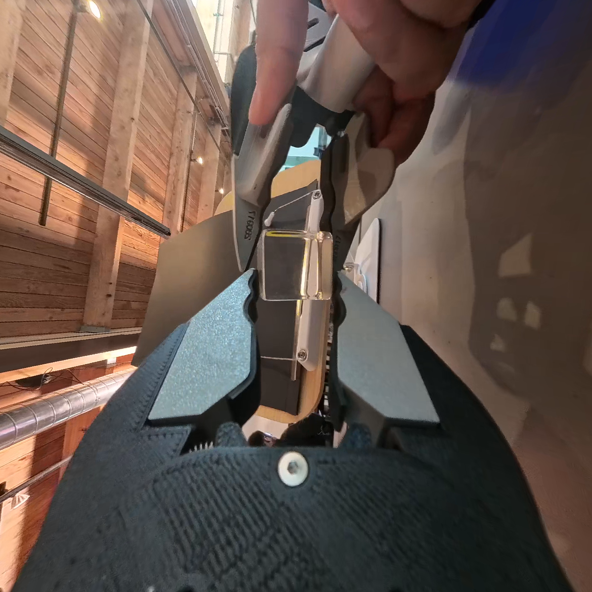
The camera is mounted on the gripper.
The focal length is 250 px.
(1) Range to the point at <238, 344>? Round it. Say it as you would aloud.
Solution: eight centimetres
(2) Estimate the camera's range to the point at <578, 427>. Round it. Say it as you would aloud.
Solution: eight centimetres
(3) Depth check: which is nearer the camera, the point at <514, 355> or the point at <106, 340>?
Solution: the point at <514, 355>
(4) Which is more close to camera, the point at <581, 108> or the point at <184, 156>?
Solution: the point at <581, 108>
(5) what depth is the point at <342, 300> at
Round it. Say it as you would aloud.
Solution: eleven centimetres
